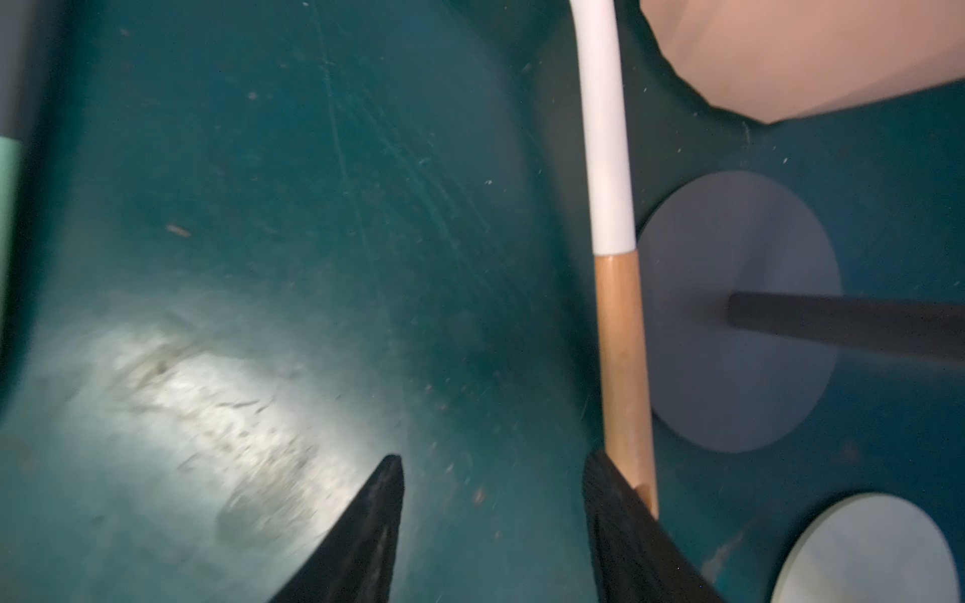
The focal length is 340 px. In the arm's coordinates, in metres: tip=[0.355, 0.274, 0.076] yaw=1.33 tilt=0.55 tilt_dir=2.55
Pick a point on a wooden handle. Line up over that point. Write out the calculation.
Wooden handle: pixel (628, 430)
Where the gripper would land: (457, 406)
Offset right in the picture ≈ 0.065 m
Offset up in the picture ≈ -0.003 m
Picture right, in the arm's axes = (cos(yaw), sin(yaw)) = (cos(1.33), sin(1.33)) = (0.238, 0.971)
Picture up, in the arm's axes = (-sin(yaw), cos(yaw)) = (-0.971, 0.238)
Move = offset right × picture right + offset up × picture up = 0.065 × (0.238, 0.971) + (-0.003) × (-0.971, 0.238) = (0.018, 0.062) m
Target = tip + move = (0.355, 0.274) + (0.018, 0.062) = (0.373, 0.336) m
Distance to move = √(0.018² + 0.062²) = 0.065 m
Already lined up (within 0.02 m)? 0.065 ≥ 0.02, so no
